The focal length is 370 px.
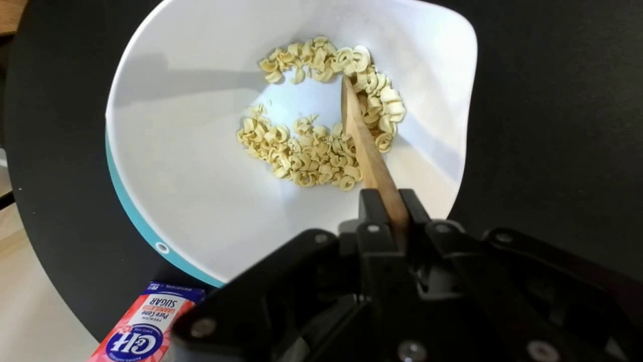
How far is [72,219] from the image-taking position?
598 millimetres

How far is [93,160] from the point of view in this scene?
534 millimetres

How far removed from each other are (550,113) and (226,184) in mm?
365

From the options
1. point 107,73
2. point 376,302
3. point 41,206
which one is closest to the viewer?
point 376,302

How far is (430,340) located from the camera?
76mm

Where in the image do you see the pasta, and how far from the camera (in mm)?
[311,159], 439 mm

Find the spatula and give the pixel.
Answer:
(371, 151)

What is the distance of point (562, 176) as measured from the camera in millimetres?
422

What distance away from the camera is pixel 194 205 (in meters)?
0.393

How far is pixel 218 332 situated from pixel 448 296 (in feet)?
0.194

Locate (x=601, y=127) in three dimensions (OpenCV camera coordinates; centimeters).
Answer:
(29.3, -5.7, 39.0)

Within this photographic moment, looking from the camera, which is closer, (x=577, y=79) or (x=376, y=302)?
(x=376, y=302)

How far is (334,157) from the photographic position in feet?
1.419

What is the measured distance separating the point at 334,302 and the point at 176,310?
1.715 feet

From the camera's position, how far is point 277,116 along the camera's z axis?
43.0cm

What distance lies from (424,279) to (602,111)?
371 mm

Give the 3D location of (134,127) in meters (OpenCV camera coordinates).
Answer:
(-0.164, -0.047, 0.320)

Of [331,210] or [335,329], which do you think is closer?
[335,329]

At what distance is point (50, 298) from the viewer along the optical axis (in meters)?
1.040
